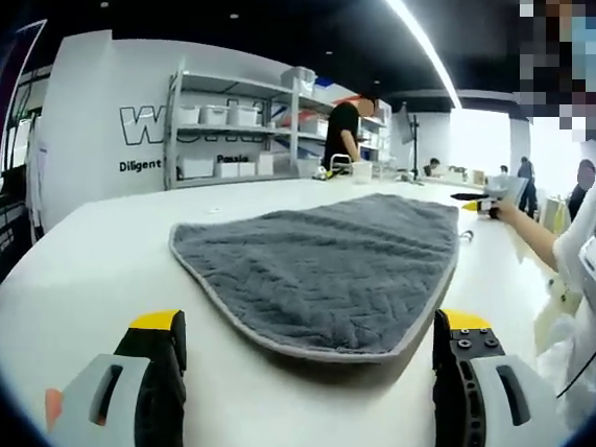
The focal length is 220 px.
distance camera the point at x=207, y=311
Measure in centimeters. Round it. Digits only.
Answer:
15
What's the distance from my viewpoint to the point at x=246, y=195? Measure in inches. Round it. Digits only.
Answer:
29
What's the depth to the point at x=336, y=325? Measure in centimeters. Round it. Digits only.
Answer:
13
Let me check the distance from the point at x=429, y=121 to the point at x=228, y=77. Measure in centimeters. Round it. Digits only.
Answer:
583
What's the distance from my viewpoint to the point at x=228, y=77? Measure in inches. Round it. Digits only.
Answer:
75
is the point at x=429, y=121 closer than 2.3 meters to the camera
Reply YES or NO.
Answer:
NO
